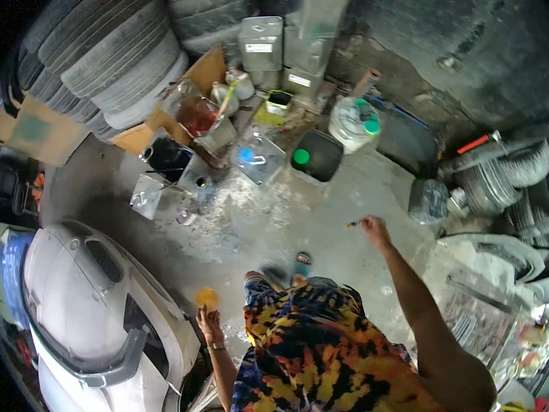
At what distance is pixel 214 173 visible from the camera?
1.437 metres

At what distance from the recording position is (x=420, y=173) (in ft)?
4.525

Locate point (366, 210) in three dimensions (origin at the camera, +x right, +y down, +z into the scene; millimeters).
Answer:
(678, 34, 1443)

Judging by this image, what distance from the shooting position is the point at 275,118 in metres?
1.440

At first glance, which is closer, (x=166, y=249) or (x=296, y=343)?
(x=296, y=343)

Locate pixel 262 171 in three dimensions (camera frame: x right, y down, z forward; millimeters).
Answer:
(-70, -197, 1185)

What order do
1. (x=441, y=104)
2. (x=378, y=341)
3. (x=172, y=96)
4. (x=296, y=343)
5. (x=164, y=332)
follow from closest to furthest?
1. (x=378, y=341)
2. (x=296, y=343)
3. (x=164, y=332)
4. (x=172, y=96)
5. (x=441, y=104)

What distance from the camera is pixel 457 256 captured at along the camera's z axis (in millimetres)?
1215

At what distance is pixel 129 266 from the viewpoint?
1047 mm

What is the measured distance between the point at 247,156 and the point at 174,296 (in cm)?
124.4

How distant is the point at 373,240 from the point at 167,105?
48.14 inches

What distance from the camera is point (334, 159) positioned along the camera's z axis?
137.6cm

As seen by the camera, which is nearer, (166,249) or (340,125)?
(340,125)

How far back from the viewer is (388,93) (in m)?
1.491

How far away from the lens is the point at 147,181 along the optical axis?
3.917 feet

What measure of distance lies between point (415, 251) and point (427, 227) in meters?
0.214

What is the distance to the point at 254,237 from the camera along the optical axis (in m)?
1.424

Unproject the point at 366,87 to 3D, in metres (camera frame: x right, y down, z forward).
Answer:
(0.629, -0.855, 1.219)

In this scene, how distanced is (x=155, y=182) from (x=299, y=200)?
975 millimetres

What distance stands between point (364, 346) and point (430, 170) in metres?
1.684

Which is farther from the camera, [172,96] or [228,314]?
[228,314]

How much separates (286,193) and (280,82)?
2.663ft

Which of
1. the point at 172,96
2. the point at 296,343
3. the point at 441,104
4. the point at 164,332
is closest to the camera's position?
the point at 296,343
